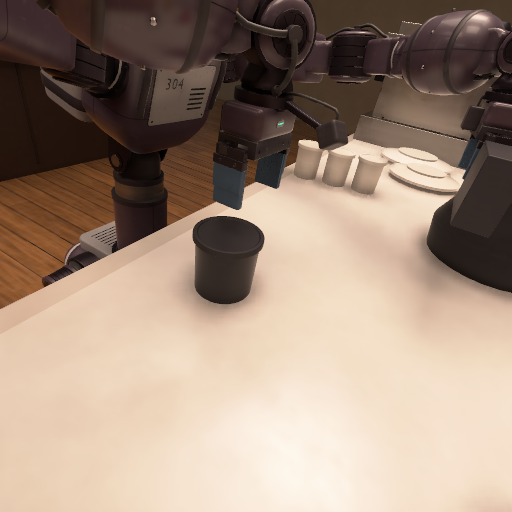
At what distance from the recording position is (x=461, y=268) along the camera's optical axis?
0.602 m

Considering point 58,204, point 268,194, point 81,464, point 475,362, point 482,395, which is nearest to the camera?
point 81,464

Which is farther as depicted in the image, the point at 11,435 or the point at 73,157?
the point at 73,157

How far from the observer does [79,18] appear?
0.250m

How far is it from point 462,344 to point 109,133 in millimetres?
816

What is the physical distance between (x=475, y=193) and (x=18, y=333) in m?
0.576

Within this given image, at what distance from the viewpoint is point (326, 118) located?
20.251 feet

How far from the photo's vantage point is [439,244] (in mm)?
635

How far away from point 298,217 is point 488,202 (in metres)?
0.349

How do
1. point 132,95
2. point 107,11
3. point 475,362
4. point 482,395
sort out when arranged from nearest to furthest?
point 107,11 < point 482,395 < point 475,362 < point 132,95

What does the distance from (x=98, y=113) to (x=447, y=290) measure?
789mm

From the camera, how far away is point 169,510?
0.815ft

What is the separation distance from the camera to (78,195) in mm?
2593

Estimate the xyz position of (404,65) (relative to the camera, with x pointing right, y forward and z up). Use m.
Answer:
(0.274, 0.601, 0.352)

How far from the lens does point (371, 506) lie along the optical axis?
0.890 feet

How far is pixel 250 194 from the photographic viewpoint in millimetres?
762

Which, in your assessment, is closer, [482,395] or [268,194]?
[482,395]

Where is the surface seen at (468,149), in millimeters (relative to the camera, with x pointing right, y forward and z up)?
(390, 597, 195)

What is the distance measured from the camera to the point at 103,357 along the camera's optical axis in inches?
13.72

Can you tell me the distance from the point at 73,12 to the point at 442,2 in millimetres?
6313

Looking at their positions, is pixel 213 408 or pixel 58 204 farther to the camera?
pixel 58 204

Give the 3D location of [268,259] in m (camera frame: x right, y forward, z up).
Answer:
(0.021, 0.550, -0.006)

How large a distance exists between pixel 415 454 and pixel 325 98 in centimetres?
660.9
